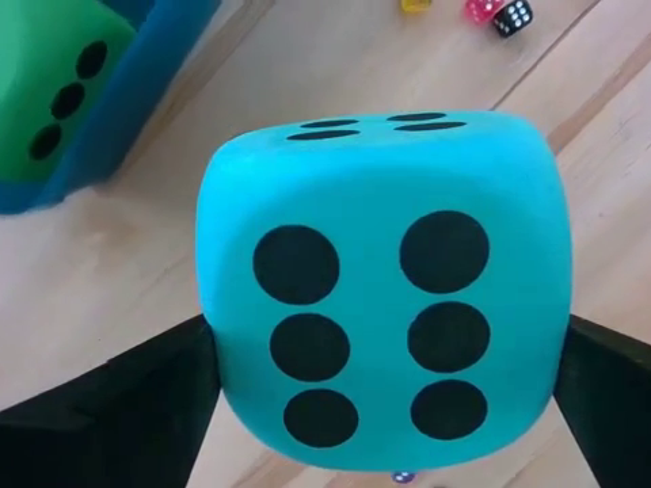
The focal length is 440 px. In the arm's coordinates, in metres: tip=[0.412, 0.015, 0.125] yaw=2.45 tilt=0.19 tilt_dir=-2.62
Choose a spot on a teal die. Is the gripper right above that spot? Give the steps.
Teal die: at (385, 232)
Going straight down, the gripper lands at: (386, 324)
Offset right in the image ≈ -0.003 m
Offset up in the image ≈ 0.026 m
Image right, in the arm's axes = (cos(yaw), sin(yaw)) = (cos(2.45), sin(2.45)) = (-0.770, 0.638)
Image up, in the arm's axes = (-sin(yaw), cos(yaw)) = (-0.638, -0.770)
Move = offset right × image right + offset up × image up = -0.003 × (-0.770, 0.638) + 0.026 × (-0.638, -0.770) = (-0.014, -0.022) m
Target = tip + move = (0.412, 0.015) + (-0.014, -0.022) = (0.398, -0.007) m
Length of the move = √((-0.014)² + (-0.022)²) = 0.026 m
Lined up (within 0.02 m)? 0.026 ≥ 0.02, so no
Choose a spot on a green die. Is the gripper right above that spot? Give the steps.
Green die: at (11, 58)
Going straight down, the gripper lands at: (386, 324)
Offset right in the image ≈ -0.118 m
Offset up in the image ≈ 0.075 m
Image right, in the arm's axes = (cos(yaw), sin(yaw)) = (cos(2.45), sin(2.45)) = (-0.770, 0.638)
Image up, in the arm's axes = (-sin(yaw), cos(yaw)) = (-0.638, -0.770)
Move = offset right × image right + offset up × image up = -0.118 × (-0.770, 0.638) + 0.075 × (-0.638, -0.770) = (0.043, -0.133) m
Target = tip + move = (0.412, 0.015) + (0.043, -0.133) = (0.455, -0.118) m
Length of the move = √(0.043² + (-0.133)²) = 0.140 m
Lined up (within 0.02 m)? 0.140 ≥ 0.02, so no
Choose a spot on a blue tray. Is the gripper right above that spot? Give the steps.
Blue tray: at (166, 35)
Going straight down, the gripper lands at: (386, 324)
Offset right in the image ≈ -0.080 m
Offset up in the image ≈ 0.096 m
Image right, in the arm's axes = (cos(yaw), sin(yaw)) = (cos(2.45), sin(2.45)) = (-0.770, 0.638)
Image up, in the arm's axes = (-sin(yaw), cos(yaw)) = (-0.638, -0.770)
Move = offset right × image right + offset up × image up = -0.080 × (-0.770, 0.638) + 0.096 × (-0.638, -0.770) = (0.000, -0.125) m
Target = tip + move = (0.412, 0.015) + (0.000, -0.125) = (0.412, -0.110) m
Length of the move = √(0.000² + (-0.125)²) = 0.125 m
Lined up (within 0.02 m)? 0.125 ≥ 0.02, so no
